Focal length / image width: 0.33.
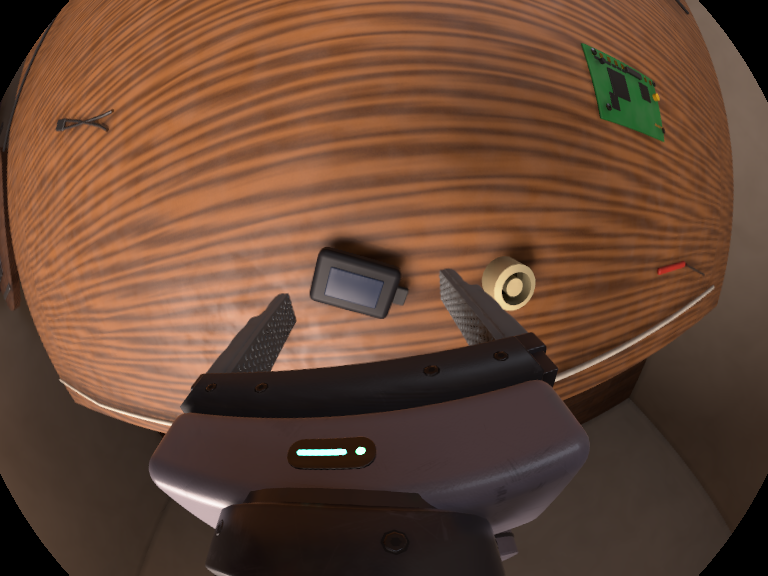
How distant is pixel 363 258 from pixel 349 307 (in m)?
0.054

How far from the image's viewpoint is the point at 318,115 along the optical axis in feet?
0.724

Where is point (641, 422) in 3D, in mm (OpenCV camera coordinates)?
(2519, 1316, 1339)

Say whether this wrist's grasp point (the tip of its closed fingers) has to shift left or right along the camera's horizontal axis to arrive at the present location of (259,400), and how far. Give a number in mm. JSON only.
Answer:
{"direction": "left", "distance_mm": 21}

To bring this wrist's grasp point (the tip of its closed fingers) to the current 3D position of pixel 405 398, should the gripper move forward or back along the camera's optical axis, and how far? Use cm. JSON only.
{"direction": "back", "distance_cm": 12.6}

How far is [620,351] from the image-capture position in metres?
0.367

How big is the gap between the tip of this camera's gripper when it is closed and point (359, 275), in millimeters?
74

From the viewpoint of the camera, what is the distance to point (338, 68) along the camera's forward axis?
0.660 feet

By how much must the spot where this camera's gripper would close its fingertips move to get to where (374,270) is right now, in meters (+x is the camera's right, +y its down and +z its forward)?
(0.004, -0.024, 0.073)

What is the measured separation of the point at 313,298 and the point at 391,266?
8.9cm

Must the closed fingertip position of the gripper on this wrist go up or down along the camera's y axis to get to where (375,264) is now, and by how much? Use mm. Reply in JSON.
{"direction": "up", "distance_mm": 30}

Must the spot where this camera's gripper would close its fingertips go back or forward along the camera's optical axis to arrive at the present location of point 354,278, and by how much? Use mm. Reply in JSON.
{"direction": "forward", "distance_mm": 71}

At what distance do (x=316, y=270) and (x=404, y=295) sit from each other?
0.098 m

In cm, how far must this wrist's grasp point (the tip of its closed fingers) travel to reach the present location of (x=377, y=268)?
7.8

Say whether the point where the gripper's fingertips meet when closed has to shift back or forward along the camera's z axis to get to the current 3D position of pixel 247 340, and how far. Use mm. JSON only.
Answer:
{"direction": "back", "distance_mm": 66}

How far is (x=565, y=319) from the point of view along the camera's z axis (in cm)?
32.4

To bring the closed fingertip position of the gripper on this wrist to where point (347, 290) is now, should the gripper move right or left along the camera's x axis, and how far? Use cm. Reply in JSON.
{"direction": "left", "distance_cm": 2.3}

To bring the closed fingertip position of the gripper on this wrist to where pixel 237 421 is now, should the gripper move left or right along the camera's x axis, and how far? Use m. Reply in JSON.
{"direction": "left", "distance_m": 0.024}

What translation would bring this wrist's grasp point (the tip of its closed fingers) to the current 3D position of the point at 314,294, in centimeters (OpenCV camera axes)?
(-5.9, 0.1, 7.9)

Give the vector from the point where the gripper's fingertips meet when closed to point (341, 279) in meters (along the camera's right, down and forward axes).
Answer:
(-0.029, -0.015, 0.071)
